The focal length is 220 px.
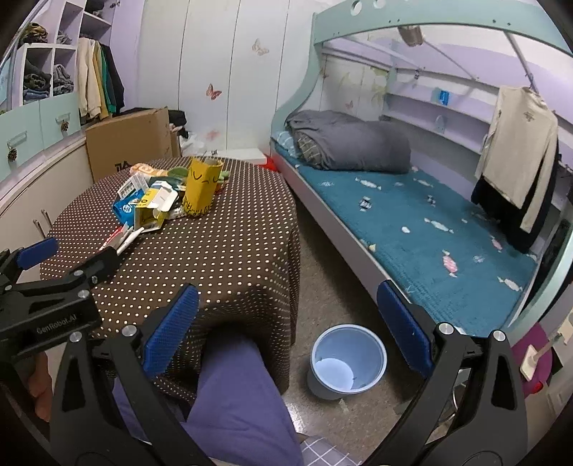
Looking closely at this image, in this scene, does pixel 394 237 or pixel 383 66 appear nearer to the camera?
pixel 394 237

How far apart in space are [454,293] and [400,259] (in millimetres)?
241

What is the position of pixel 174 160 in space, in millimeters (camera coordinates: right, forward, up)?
(-342, 587, 181)

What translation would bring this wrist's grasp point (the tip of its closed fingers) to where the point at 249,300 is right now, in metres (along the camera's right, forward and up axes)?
(-0.051, 0.138, -0.065)

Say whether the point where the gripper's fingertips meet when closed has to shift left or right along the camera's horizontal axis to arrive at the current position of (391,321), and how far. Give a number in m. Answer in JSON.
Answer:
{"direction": "right", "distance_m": 0.047}

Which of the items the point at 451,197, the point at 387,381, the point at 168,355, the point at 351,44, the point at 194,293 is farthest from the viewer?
the point at 351,44

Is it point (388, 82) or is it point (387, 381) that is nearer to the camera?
point (387, 381)

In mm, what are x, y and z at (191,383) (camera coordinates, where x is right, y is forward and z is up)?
(-193, 321, -325)

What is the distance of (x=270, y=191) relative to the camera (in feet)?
1.48

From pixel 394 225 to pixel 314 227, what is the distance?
72.3 centimetres

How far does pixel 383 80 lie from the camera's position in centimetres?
173.7

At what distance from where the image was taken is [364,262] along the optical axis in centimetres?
78.4

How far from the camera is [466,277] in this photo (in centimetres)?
61.3

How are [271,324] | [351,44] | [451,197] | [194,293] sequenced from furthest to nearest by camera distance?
[351,44] > [451,197] > [271,324] > [194,293]

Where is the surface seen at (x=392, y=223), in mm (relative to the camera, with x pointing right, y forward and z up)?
(459, 901, -14)

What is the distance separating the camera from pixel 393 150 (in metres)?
1.39

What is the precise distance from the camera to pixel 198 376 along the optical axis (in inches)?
12.44

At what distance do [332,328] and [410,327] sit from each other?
66.0 cm

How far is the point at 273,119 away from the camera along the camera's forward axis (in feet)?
5.57

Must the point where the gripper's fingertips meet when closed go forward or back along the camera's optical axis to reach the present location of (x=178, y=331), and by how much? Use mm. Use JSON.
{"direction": "back", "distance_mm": 48}

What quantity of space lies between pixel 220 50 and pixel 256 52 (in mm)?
282

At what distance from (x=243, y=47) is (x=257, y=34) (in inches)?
6.23

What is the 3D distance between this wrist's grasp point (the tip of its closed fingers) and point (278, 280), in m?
0.18

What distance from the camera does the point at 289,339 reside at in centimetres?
39.9

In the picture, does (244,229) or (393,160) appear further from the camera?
(393,160)

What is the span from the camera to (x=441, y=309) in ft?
1.64

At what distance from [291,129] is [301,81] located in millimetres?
453
